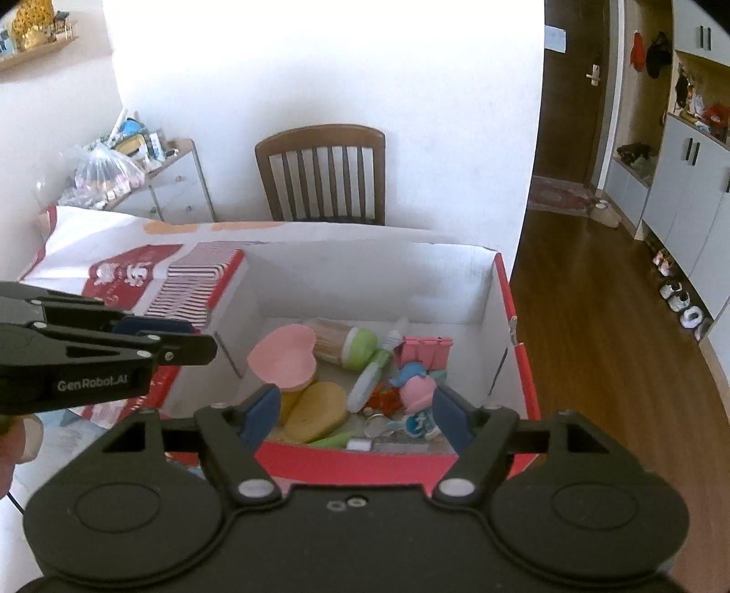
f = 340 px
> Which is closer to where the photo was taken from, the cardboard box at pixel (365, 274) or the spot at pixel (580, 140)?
cardboard box at pixel (365, 274)
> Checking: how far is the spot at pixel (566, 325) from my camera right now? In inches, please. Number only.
52.9
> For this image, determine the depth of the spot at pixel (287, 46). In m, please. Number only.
0.849
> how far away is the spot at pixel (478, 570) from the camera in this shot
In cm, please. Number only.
3.6
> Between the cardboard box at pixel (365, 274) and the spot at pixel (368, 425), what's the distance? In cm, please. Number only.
15.7
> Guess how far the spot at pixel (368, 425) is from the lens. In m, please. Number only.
0.307
